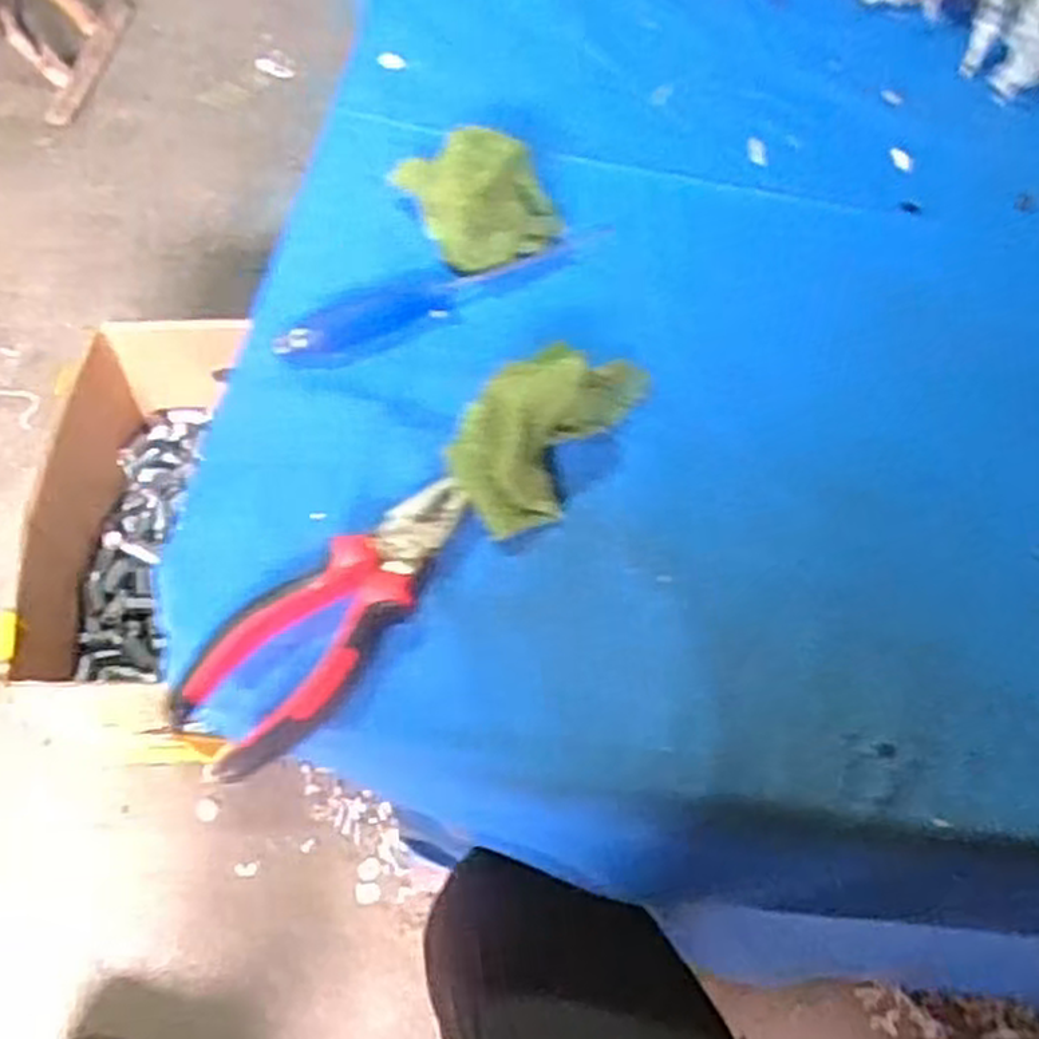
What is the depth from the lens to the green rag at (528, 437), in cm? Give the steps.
Opposite edges: (621, 360), (497, 540)
Real size parallel to the image plane ≈ 10.0 cm
Size in pixels = √((621 - 497)² + (540 - 360)²) = 219 px
Focal length ≈ 990 px
Depth = focal length · real size / size in pixels = 990 · 10.0 / 219 = 45.2 cm
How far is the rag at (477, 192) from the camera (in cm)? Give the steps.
Opposite edges: (452, 130), (529, 258)
Real size parallel to the image plane ≈ 7.9 cm
Size in pixels = √((529 - 452)² + (258 - 130)²) = 149 px
Depth = focal length · real size / size in pixels = 990 · 7.9 / 149 = 52.5 cm
